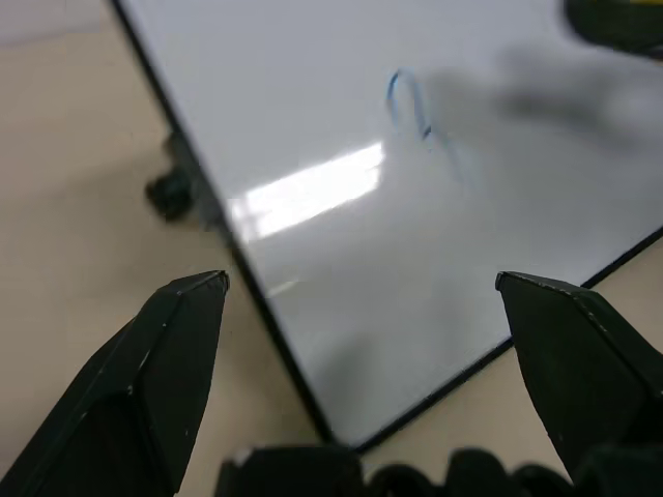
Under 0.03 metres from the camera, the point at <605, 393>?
No.
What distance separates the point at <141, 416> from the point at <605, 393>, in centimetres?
8 centimetres.
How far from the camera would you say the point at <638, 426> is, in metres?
0.06 metres.
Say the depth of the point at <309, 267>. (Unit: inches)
6 inches.
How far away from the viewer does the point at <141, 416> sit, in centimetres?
6 centimetres.
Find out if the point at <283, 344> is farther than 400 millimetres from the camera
No.
